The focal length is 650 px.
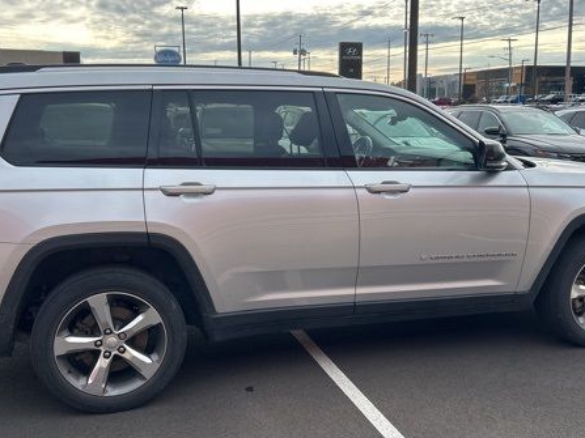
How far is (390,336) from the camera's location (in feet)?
15.9

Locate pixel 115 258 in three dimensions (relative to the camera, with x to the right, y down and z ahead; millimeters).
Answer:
(-993, 221, 3648)

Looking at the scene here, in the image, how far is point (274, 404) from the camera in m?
3.73

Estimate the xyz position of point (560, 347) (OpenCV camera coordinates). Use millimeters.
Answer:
(1919, 918, 4647)

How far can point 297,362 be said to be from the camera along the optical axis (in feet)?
14.3

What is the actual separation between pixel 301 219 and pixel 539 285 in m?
1.84

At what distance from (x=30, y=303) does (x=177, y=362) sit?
2.94 feet

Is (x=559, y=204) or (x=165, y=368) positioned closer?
(x=165, y=368)

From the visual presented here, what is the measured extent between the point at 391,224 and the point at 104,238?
5.55 ft

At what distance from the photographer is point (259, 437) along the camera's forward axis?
336cm

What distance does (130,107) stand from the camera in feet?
12.0

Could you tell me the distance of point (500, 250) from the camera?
4.26 m

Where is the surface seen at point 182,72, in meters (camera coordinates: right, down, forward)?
(-0.65, -0.87, 3.86)

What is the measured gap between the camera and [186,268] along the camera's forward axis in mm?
3622

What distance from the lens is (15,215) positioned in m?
3.31

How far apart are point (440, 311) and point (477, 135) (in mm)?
1184

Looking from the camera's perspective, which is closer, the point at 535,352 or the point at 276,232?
the point at 276,232

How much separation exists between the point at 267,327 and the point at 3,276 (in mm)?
1495

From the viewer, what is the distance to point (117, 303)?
3.65 m

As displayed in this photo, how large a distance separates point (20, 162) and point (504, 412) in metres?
2.95

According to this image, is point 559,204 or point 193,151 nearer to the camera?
point 193,151
